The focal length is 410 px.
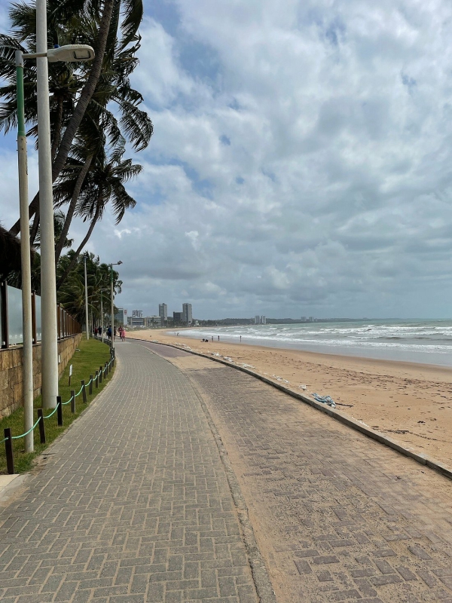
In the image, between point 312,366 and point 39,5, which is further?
point 312,366

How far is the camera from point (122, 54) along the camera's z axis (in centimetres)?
1562

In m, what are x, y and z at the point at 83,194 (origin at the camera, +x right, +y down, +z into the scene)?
(-7.60, -5.71, 22.19)

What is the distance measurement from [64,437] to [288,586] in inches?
190

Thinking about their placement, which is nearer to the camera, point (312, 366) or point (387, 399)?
point (387, 399)

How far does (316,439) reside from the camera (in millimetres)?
6562

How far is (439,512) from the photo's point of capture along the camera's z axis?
13.3 feet

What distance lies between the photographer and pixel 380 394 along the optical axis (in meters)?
12.6

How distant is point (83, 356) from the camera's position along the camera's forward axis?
915 inches

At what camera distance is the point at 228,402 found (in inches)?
385

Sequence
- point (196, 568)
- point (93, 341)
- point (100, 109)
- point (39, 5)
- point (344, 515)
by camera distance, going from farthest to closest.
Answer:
point (93, 341) > point (100, 109) > point (39, 5) > point (344, 515) > point (196, 568)

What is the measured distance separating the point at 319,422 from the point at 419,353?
2406 centimetres

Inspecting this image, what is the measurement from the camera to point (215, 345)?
42156mm

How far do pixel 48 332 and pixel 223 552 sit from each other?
6.34 meters

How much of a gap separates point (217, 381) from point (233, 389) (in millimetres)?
1675

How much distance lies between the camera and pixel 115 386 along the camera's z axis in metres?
12.5

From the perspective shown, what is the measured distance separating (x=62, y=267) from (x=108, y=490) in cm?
4732

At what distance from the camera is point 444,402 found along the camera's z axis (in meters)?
11.4

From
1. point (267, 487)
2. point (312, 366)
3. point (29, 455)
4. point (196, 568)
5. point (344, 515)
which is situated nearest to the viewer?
point (196, 568)

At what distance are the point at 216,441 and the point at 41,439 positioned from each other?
270cm

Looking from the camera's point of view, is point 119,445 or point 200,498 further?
point 119,445

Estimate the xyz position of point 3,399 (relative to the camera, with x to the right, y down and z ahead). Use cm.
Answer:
(-410, 180, 764)

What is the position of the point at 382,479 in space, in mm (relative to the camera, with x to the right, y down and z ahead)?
(1834, 2091, 4863)
